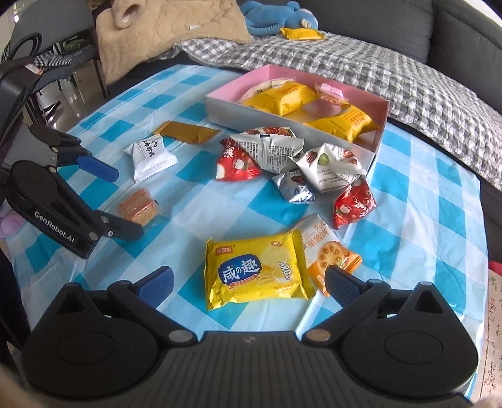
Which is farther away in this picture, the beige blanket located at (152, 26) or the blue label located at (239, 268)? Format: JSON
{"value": "beige blanket"}
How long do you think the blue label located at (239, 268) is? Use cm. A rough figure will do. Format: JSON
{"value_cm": 3}
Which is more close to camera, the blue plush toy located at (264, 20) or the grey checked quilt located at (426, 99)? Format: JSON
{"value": "grey checked quilt"}
